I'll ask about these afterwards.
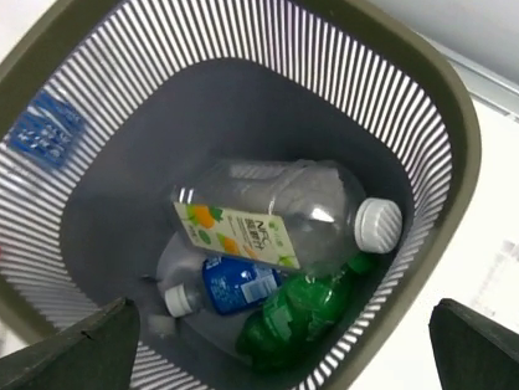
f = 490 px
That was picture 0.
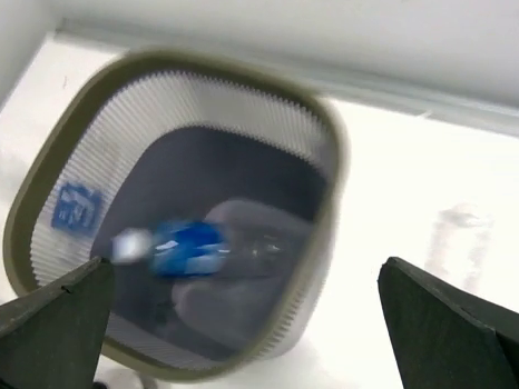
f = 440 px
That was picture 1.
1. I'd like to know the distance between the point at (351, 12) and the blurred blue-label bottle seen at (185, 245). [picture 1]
approx. 40.5 cm
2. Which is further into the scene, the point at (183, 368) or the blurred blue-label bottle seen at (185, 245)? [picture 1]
the blurred blue-label bottle seen at (185, 245)
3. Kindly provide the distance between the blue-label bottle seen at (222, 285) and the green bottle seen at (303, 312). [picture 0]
approx. 9.0 cm
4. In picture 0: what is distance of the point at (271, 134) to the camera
approx. 44.3 cm
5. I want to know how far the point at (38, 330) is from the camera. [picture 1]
approx. 9.4 cm
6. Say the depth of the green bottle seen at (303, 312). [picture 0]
approx. 42.6 cm
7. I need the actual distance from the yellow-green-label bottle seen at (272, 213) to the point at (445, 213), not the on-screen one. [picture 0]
approx. 16.8 cm
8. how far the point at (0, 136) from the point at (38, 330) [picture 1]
approx. 84.3 cm
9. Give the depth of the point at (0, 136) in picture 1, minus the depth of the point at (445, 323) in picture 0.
67.4 cm
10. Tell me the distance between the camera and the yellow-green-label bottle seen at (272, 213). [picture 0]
approx. 38.7 cm
